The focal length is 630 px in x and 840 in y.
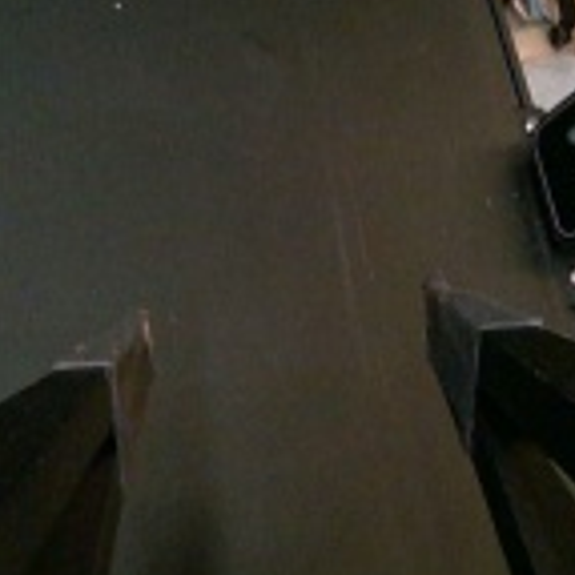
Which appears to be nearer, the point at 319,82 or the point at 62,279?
the point at 62,279

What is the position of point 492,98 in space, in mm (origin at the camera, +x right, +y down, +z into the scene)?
(99, -69, 301)

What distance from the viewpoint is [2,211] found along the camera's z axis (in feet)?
0.705

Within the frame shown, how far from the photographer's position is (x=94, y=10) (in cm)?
24.7

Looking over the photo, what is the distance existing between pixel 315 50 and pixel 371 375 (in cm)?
11.1

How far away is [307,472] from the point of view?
0.226 metres

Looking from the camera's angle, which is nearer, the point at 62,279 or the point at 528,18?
the point at 62,279

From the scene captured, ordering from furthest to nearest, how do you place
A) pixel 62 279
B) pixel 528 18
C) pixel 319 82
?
pixel 528 18 > pixel 319 82 > pixel 62 279

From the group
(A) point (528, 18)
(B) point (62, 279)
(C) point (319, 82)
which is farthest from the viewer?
(A) point (528, 18)

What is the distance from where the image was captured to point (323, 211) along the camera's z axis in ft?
0.838

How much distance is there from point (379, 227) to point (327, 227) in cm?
2.3

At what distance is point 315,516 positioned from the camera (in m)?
0.223

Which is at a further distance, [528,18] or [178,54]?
[528,18]

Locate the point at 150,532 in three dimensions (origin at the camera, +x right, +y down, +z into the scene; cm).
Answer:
(-4.4, 5.9, 20.5)

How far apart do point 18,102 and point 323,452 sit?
147 mm

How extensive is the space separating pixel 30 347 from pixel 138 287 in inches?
1.53

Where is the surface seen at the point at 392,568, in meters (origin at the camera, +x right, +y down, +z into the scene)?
(0.037, 0.074, 0.227)

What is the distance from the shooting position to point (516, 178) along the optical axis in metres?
0.292

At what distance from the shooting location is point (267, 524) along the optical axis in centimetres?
21.7

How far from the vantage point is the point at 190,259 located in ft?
0.762

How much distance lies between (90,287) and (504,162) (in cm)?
19.0

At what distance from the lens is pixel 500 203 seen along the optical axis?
0.285 metres

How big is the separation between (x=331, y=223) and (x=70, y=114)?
106mm
